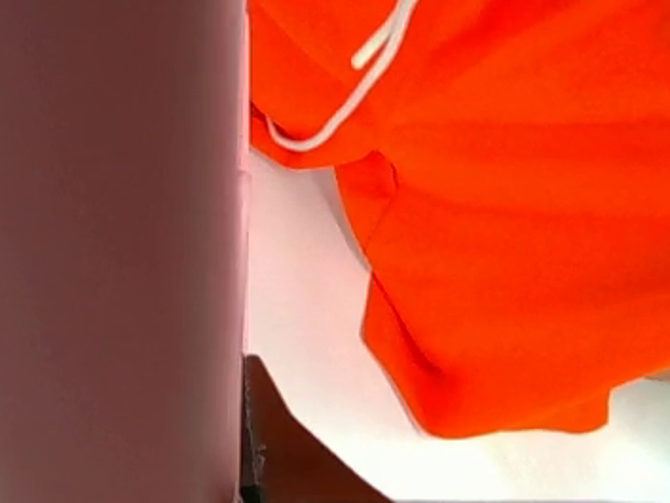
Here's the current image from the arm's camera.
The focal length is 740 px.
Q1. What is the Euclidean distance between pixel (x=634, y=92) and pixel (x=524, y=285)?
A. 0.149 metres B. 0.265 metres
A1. A. 0.149 metres

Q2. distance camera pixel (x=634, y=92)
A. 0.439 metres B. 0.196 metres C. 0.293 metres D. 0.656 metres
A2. C. 0.293 metres

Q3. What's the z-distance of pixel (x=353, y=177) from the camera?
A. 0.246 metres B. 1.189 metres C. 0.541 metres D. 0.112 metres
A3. C. 0.541 metres

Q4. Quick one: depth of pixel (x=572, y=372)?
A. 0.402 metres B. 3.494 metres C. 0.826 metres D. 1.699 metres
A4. A. 0.402 metres

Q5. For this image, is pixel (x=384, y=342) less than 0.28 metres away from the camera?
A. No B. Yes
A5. A. No

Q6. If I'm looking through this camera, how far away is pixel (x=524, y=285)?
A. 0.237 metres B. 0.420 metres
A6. B. 0.420 metres

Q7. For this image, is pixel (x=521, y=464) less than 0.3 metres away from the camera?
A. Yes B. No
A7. B. No

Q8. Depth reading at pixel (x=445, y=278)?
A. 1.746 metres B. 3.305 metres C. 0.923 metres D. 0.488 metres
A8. D. 0.488 metres

